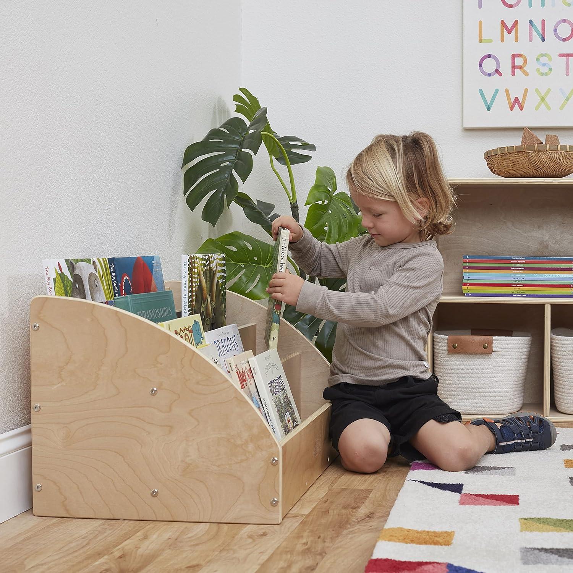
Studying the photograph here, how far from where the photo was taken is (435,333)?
198cm

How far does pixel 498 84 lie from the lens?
208cm

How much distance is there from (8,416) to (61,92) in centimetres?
59

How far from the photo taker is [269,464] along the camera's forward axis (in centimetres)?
101

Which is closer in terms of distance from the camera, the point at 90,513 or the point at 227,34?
the point at 90,513

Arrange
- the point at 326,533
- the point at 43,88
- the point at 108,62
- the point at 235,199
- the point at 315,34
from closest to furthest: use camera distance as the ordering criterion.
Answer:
the point at 326,533 < the point at 43,88 < the point at 108,62 < the point at 235,199 < the point at 315,34

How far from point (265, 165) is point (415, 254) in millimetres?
952

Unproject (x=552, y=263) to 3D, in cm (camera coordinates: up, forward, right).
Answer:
(7, 190, 77)

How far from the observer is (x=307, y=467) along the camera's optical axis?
1.19m

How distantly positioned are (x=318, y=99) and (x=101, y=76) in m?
1.02

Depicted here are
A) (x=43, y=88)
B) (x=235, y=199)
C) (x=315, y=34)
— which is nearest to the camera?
(x=43, y=88)

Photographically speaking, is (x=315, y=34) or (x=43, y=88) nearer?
(x=43, y=88)

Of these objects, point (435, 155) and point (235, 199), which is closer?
point (435, 155)

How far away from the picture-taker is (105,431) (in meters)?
1.04

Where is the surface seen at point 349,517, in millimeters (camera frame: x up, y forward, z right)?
(-365, 1038, 100)

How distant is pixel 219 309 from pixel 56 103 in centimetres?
54

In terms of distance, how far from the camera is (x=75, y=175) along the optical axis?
126 centimetres

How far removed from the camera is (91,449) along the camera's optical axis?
41.3 inches

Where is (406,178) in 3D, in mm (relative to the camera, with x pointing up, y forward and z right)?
(235, 1434, 261)

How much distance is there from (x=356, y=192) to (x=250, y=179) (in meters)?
0.86

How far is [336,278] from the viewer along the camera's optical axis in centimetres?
182

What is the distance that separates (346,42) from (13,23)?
135 cm

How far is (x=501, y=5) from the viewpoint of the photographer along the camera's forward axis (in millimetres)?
2070
